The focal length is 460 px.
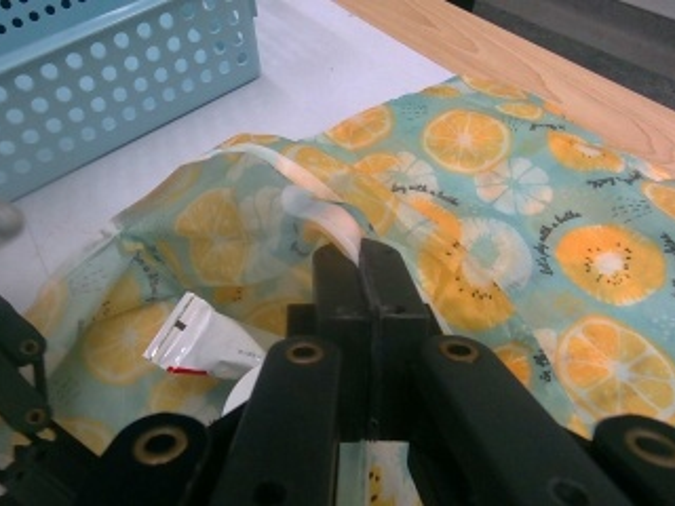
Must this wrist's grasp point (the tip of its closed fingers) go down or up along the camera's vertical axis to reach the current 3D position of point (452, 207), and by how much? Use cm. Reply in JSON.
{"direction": "up", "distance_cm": 3.2}

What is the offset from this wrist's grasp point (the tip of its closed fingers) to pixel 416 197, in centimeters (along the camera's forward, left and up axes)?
(15.7, -4.3, 3.9)

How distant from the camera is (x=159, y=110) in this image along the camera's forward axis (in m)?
0.311

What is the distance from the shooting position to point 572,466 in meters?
0.050

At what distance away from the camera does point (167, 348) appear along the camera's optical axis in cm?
18.3

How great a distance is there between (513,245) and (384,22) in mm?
276

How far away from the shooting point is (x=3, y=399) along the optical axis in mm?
137

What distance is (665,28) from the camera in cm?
134.7

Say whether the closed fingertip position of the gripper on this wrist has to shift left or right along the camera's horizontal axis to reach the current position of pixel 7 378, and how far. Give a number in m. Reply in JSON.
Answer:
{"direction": "left", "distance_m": 0.107}

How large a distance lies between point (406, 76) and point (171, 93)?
17.0 cm

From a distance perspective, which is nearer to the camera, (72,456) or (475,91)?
(72,456)

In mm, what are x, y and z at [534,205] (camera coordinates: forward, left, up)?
(262, -110, 27)

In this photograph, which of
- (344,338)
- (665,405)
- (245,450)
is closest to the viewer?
(245,450)

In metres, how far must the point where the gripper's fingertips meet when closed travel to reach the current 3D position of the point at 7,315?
0.116

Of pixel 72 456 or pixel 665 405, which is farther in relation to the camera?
pixel 665 405

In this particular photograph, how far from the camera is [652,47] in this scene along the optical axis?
1.365 meters

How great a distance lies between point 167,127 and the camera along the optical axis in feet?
1.056

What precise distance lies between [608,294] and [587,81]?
20.2 centimetres

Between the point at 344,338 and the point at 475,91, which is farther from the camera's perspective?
the point at 475,91

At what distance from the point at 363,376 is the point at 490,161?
232 mm

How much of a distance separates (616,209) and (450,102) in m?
0.122

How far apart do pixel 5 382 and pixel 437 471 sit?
0.139 m

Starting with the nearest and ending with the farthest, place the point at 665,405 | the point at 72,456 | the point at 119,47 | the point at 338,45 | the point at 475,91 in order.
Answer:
the point at 72,456, the point at 665,405, the point at 119,47, the point at 475,91, the point at 338,45

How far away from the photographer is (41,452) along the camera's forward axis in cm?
14.0

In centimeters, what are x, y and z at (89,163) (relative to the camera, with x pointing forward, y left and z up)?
(30.5, 17.1, 6.2)

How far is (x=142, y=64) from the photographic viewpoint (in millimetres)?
282

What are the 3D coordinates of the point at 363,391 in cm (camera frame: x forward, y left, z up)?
(8.1, -0.5, -2.4)
